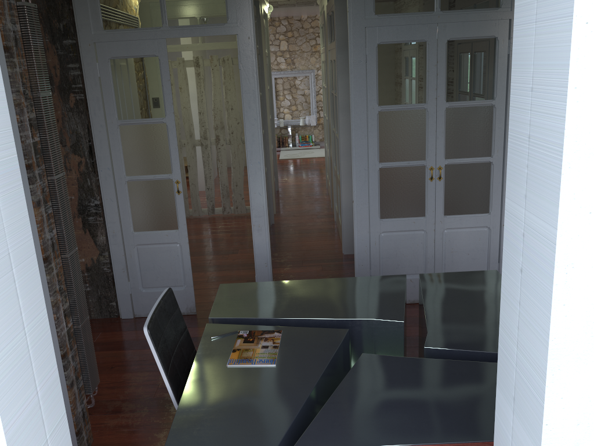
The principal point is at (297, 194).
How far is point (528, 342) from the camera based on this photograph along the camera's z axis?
942mm

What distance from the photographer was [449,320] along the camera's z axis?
2.59 metres

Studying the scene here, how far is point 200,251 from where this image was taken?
5.70 meters

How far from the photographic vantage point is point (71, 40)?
12.2 ft

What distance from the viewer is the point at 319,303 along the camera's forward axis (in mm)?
2854

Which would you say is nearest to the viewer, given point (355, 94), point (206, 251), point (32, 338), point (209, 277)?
point (32, 338)

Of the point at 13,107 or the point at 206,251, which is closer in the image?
the point at 13,107

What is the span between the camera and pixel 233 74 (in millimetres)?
6541

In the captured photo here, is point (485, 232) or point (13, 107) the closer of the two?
point (13, 107)

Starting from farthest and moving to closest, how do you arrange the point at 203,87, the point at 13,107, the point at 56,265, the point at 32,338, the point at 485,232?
the point at 203,87 > the point at 485,232 > the point at 56,265 > the point at 13,107 > the point at 32,338

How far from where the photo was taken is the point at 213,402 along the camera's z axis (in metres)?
2.06

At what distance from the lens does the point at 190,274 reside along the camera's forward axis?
414 cm

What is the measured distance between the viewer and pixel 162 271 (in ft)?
13.6

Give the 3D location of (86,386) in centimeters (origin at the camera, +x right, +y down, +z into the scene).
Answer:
(-113, 103, 275)

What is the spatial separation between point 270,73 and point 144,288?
453 cm

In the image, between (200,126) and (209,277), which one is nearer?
(209,277)

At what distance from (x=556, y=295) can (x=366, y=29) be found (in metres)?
2.96

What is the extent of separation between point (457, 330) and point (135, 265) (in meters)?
2.64

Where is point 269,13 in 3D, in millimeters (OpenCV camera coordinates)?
(-414, -2720, 7719)

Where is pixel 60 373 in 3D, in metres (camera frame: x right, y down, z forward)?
(-1.15, 0.87, 2.50)

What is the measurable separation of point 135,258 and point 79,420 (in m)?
1.59

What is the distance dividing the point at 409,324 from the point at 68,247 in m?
2.49

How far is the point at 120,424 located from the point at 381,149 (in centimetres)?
254
